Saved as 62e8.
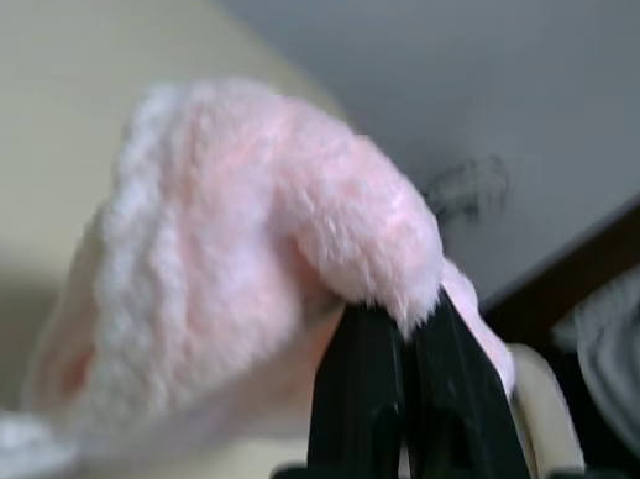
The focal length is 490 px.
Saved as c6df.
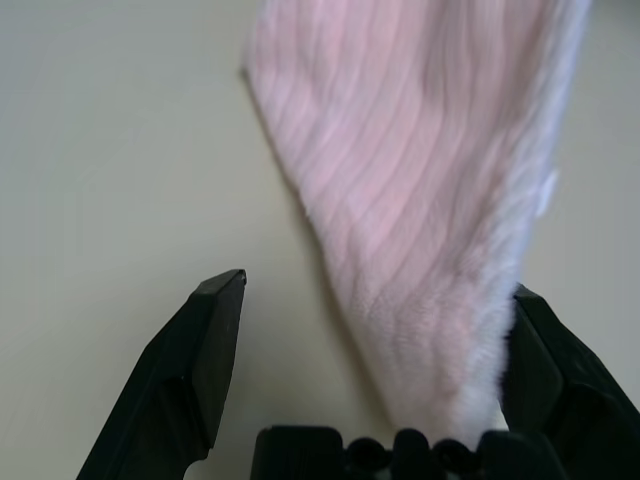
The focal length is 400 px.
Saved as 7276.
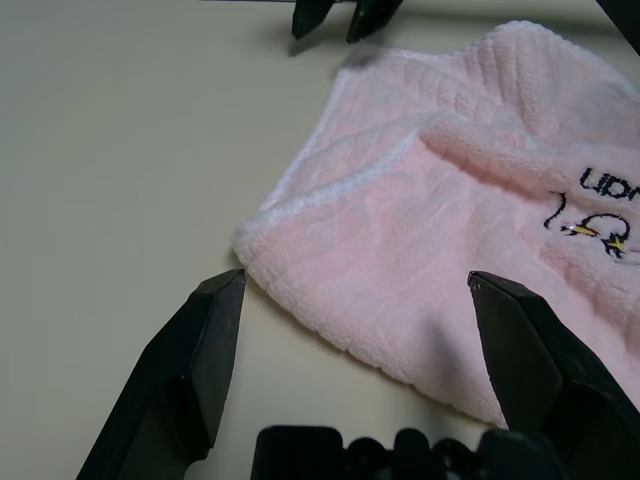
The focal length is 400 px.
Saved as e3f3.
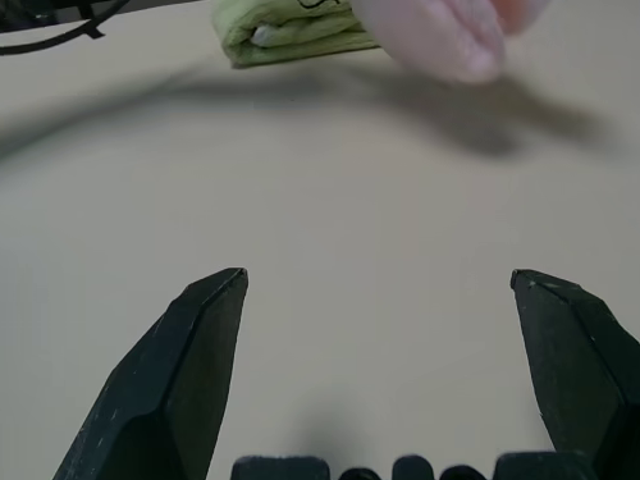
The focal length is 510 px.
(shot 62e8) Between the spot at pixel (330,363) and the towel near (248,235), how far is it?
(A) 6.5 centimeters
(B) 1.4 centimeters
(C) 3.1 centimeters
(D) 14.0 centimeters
(C)

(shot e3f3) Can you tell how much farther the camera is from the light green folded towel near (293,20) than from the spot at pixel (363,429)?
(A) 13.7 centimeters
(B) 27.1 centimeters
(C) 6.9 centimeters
(B)

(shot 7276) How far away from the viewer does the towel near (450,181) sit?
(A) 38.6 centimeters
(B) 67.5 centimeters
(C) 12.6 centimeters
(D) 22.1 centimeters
(D)

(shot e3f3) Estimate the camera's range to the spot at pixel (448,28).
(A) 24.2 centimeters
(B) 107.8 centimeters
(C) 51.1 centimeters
(A)

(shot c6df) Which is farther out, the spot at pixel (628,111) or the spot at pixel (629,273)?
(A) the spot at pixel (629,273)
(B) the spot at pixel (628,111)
(B)

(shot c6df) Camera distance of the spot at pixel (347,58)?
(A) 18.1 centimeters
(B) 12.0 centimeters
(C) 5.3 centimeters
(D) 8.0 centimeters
(A)

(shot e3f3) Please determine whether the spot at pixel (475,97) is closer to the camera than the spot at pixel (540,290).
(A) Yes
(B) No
(B)

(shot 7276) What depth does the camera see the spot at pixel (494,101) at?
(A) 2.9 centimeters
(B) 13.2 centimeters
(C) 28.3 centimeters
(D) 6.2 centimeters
(C)

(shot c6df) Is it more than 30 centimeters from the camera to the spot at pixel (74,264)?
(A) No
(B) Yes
(A)

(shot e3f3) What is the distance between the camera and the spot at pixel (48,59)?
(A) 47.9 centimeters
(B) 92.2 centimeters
(A)

